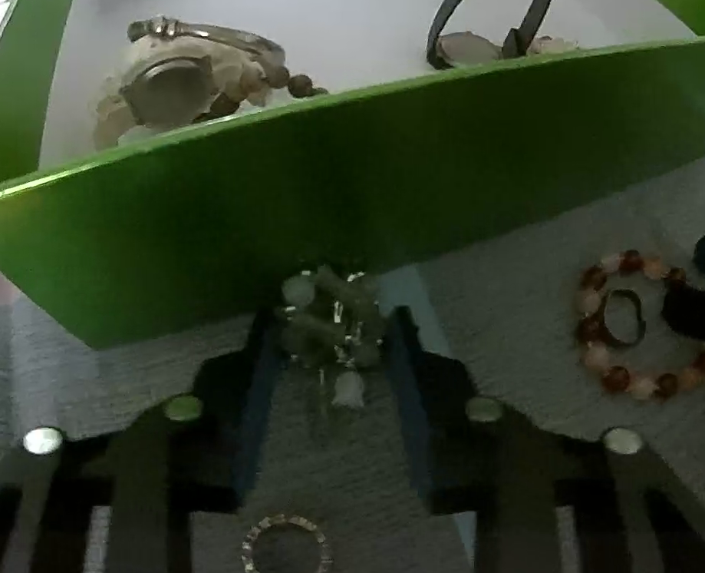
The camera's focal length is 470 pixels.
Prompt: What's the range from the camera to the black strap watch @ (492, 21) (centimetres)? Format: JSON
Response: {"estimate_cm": 20.5}

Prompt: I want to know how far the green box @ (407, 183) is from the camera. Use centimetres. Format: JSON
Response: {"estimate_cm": 10.2}

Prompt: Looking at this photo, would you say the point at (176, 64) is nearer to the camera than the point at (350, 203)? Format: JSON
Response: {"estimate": false}

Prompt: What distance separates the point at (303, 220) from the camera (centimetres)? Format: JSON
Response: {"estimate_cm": 10.1}

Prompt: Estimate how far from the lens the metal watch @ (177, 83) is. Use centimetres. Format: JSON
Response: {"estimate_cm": 14.0}

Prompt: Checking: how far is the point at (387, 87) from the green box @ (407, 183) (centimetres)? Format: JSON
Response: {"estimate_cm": 2.9}

